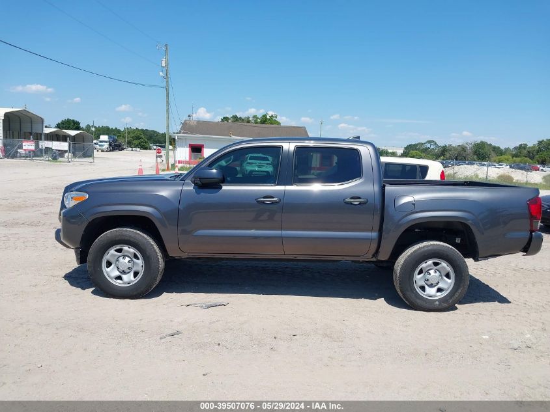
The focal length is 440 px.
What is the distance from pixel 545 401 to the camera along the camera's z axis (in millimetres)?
3349

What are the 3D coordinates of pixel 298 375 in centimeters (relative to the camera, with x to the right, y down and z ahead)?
(19, 138, 359)

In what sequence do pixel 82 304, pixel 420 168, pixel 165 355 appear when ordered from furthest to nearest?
1. pixel 420 168
2. pixel 82 304
3. pixel 165 355

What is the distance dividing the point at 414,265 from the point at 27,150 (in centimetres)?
4141

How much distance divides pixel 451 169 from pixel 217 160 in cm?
3653

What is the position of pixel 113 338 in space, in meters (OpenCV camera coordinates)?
(-1.53, 1.25, 4.20)

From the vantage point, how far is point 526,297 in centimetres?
574

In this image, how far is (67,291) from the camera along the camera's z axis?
5.44m

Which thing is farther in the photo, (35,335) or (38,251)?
(38,251)

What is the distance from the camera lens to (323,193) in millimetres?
5063

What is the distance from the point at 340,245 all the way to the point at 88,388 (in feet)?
9.60

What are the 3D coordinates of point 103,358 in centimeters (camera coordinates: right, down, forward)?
(-146, 131, 380)

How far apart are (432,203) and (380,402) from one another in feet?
8.16

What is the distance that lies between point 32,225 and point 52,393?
7.18 metres

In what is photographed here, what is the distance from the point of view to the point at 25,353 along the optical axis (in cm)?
384

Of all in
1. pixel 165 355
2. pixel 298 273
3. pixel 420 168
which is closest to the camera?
pixel 165 355

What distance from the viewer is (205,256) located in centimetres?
531

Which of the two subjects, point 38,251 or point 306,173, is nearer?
point 306,173

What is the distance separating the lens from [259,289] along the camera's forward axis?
5.71m

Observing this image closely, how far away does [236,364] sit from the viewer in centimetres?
377

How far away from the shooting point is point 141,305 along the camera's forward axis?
16.6ft

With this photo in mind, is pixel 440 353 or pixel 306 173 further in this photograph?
pixel 306 173

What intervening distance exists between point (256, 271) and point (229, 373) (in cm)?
294
